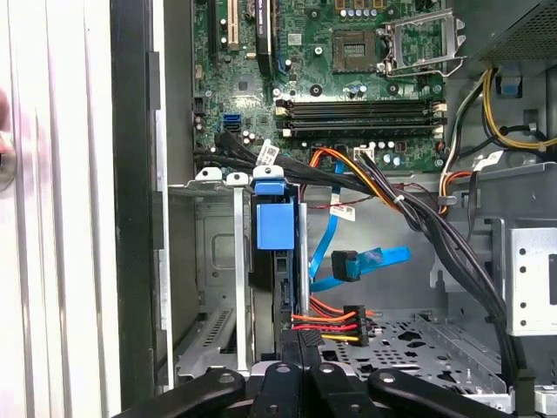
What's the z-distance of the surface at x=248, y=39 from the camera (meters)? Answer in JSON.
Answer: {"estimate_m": 0.337}
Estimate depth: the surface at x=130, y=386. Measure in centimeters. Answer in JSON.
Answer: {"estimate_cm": 18.3}
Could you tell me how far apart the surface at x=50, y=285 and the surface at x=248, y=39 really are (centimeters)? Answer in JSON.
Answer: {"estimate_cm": 32.6}
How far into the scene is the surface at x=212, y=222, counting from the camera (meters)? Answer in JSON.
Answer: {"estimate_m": 0.354}
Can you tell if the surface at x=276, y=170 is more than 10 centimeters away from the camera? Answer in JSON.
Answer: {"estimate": true}
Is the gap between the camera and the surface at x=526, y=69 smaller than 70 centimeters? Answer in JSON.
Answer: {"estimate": true}
